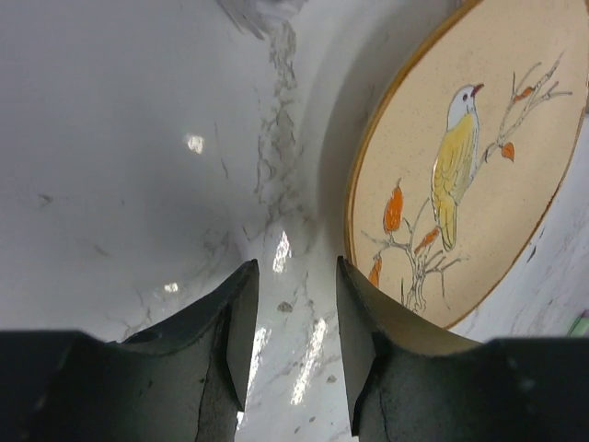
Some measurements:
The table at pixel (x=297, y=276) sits 18 cm from the camera.
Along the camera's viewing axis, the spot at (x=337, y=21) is 13 cm out.
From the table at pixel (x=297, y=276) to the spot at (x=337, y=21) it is 11 cm.
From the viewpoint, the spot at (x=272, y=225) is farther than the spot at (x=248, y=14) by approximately 4 cm.
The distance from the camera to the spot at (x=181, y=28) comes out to 10 cm.
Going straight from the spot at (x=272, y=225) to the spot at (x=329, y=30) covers 8 cm.
